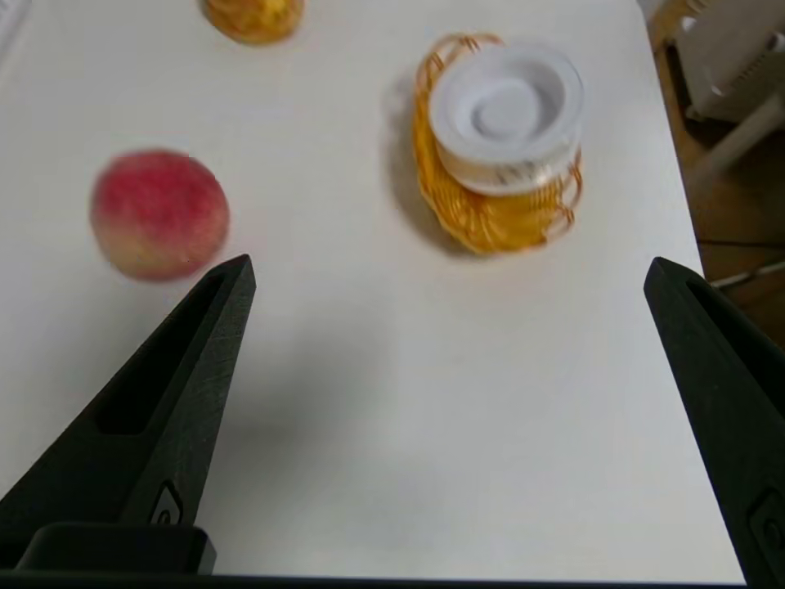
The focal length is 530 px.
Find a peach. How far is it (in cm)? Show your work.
Position in the image: (159, 214)
Edge pixels: (159, 149), (159, 281)
Apparent size = 281 - 149 = 132 px
Real size ≈ 7.4 cm
Depth = focal length * real size / apparent size = 530 * 7.4 / 132 = 29.7 cm
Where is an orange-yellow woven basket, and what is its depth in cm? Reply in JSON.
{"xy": [488, 222], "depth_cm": 35.5}
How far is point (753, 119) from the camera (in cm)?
111.9
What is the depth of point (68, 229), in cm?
33.4
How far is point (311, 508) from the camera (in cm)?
29.9
